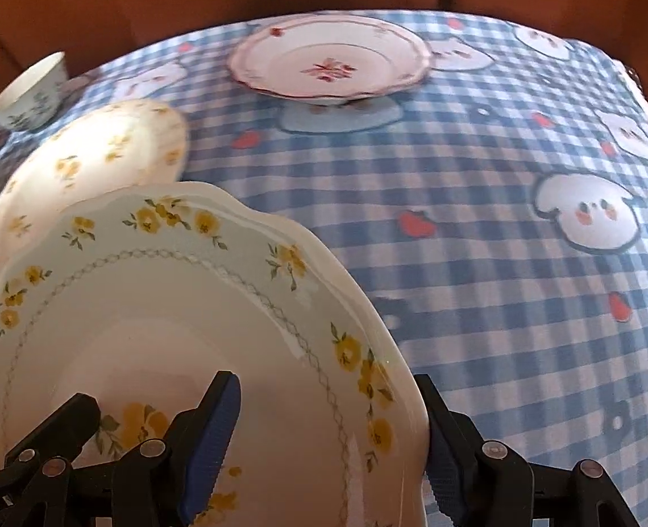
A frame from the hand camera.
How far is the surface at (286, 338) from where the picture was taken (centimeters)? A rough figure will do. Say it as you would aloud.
twelve centimetres

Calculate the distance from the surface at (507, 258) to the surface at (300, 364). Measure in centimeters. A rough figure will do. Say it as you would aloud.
fifteen centimetres

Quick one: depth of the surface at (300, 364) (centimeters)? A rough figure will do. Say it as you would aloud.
eleven centimetres

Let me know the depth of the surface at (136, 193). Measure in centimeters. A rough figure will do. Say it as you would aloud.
twelve centimetres

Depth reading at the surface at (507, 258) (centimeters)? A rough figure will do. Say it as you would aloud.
nineteen centimetres

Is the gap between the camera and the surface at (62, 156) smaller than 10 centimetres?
no

